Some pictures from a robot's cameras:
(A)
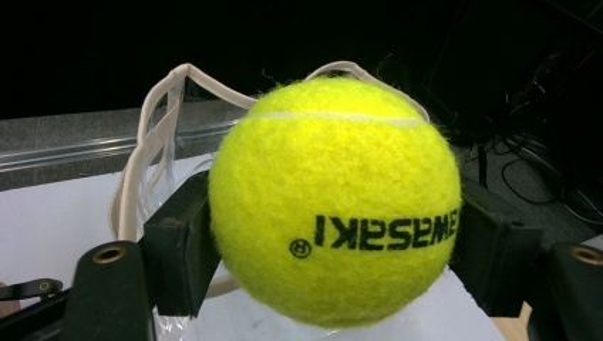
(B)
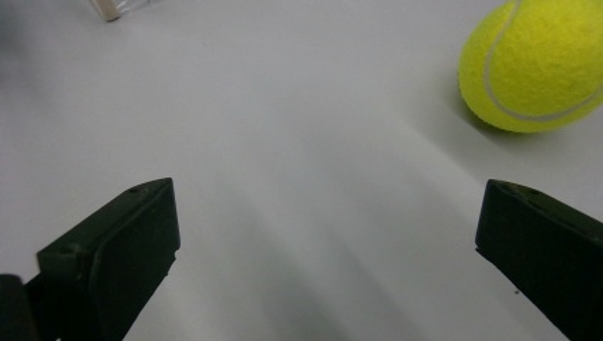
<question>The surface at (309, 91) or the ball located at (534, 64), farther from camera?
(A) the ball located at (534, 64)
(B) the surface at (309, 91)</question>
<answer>B</answer>
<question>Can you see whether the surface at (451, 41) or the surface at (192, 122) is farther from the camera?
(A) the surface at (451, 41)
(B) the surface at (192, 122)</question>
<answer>A</answer>
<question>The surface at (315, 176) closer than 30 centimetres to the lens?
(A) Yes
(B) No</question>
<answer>A</answer>
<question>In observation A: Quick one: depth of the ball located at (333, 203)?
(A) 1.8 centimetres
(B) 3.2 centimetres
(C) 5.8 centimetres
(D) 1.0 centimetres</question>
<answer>C</answer>
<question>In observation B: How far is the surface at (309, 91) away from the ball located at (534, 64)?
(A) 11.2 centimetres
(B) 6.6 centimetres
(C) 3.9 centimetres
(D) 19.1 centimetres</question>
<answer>A</answer>
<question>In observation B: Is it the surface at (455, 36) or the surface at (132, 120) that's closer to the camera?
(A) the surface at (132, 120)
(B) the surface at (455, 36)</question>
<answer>A</answer>
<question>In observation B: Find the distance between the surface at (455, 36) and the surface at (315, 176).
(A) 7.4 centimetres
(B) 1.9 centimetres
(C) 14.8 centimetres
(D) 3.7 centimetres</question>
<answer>C</answer>
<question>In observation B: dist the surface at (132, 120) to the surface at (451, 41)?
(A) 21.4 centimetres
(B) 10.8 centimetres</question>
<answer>A</answer>
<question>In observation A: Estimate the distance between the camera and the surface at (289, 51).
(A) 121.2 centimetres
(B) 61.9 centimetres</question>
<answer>A</answer>
